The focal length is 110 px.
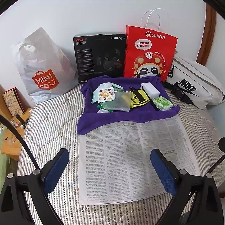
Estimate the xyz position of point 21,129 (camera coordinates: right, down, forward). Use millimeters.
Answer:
(-608, 102, 509)

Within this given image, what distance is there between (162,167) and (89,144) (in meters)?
0.254

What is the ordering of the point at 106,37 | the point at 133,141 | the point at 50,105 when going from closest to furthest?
the point at 133,141, the point at 106,37, the point at 50,105

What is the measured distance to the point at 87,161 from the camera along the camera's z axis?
10.44 inches

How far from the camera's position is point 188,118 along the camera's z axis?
0.374 metres

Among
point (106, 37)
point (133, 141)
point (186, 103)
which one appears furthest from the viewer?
point (186, 103)

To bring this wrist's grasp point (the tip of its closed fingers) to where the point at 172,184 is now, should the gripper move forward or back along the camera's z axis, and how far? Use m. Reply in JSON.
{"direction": "back", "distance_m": 0.070}

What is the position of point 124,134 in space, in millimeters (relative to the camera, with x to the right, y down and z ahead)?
(38, 67, 325)

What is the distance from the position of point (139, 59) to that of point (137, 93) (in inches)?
6.20

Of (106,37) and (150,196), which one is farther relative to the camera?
(106,37)

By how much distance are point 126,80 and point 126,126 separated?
0.757 feet

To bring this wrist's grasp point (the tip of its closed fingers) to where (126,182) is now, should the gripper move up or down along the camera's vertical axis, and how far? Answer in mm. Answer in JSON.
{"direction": "down", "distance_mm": 135}

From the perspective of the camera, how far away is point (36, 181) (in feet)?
0.164

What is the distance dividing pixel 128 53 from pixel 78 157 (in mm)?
429

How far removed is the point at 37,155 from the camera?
26.1cm

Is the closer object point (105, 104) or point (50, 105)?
point (105, 104)

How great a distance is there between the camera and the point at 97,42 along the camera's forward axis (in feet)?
1.141

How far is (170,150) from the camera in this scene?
11.28 inches

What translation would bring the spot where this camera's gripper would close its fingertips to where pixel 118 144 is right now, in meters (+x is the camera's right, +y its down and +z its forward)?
(0.022, 0.048, 0.176)

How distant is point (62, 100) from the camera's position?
16.64 inches

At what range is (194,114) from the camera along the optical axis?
1.300ft

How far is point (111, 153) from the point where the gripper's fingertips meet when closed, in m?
0.171

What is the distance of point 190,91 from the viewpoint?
412 millimetres

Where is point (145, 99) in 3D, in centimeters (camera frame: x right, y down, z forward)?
(12.9, -5.3, 40.1)

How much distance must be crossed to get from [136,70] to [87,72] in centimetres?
21.9

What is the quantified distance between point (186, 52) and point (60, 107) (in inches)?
30.81

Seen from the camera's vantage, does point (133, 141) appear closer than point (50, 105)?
Yes
